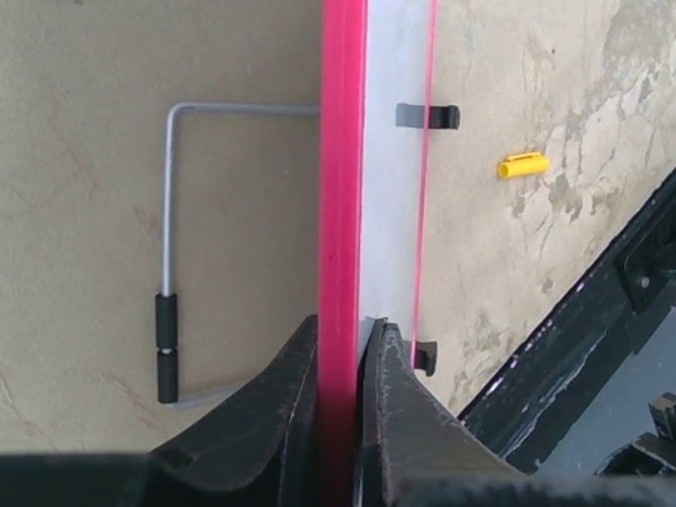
Input: Find the distance between pixel (67,276) and the camera. [mm] Roughly is fine.
Output: 293
Input: Farther one, pixel (12,230) or pixel (277,171)?
Output: pixel (277,171)
Input: Looking at this photo, is pixel (277,189) or pixel (607,146) farther from where the picture was taken?
Output: pixel (607,146)
Input: What distance is pixel (564,209) from the camera at (mm)? Roughly is fine.
Output: 484
Input: In this picture, how far from the camera is pixel (54,282) (mm)? Roughly is fine.
Output: 290
Input: How far are pixel (277,171) and pixel (277,189) from each other (mm)? Roughly is fine.
Output: 9
